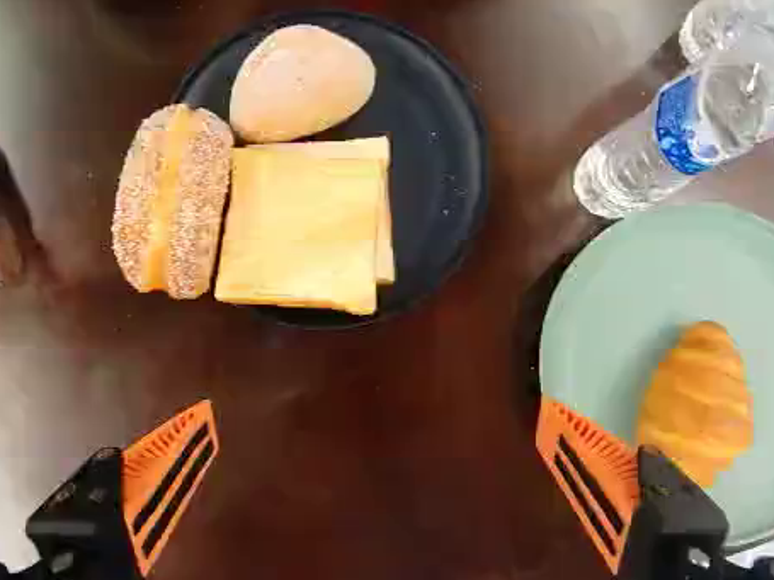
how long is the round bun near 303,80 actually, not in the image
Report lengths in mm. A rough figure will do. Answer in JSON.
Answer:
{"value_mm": 107}
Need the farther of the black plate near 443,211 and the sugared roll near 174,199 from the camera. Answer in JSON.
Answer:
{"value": "black plate"}
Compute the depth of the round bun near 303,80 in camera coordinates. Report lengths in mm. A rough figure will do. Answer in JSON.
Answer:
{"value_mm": 279}
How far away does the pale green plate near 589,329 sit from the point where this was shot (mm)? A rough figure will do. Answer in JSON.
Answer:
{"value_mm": 311}
